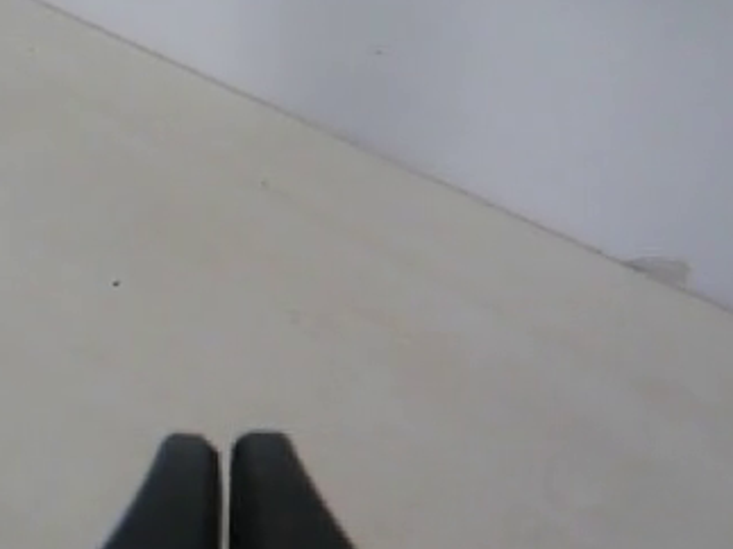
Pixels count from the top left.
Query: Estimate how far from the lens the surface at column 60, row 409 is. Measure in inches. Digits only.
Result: 13.4
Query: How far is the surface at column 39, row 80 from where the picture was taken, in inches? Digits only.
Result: 20.2
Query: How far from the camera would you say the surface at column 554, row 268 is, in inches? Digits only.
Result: 16.9
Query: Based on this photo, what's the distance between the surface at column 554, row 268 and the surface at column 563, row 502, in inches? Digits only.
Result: 4.6
